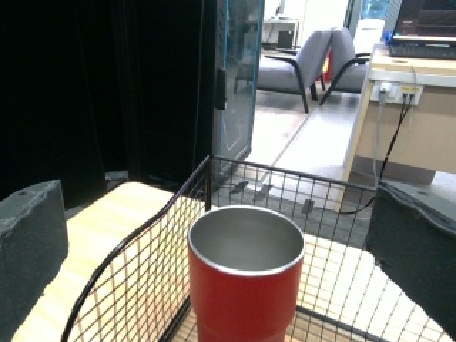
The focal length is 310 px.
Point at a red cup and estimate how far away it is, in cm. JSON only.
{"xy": [244, 238], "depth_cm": 26.9}
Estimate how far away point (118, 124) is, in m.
1.483
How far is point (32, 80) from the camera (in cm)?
107.5
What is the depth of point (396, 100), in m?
1.243
